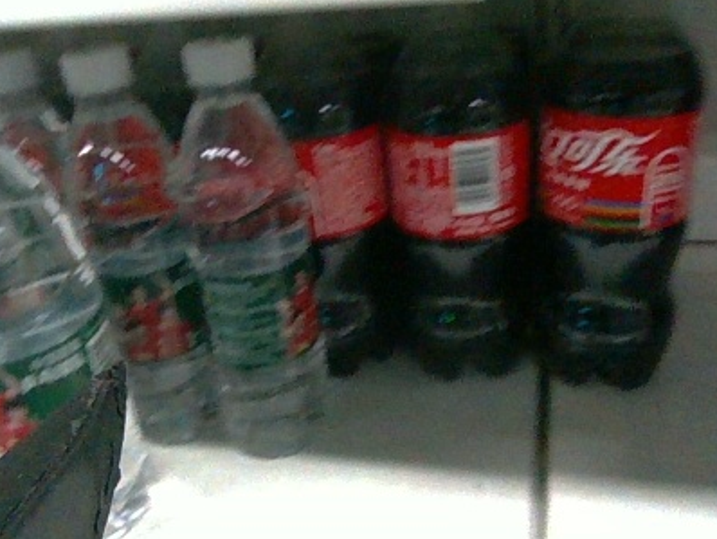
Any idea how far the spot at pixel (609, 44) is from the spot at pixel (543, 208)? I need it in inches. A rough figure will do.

~4 in

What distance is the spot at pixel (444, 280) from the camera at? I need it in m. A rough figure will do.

~0.41 m

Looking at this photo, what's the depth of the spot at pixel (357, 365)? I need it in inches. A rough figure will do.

~18 in

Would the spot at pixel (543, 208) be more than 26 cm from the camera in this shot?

Yes

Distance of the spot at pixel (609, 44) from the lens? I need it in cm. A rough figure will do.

~34 cm

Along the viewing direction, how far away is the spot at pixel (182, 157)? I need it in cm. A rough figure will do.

~34 cm

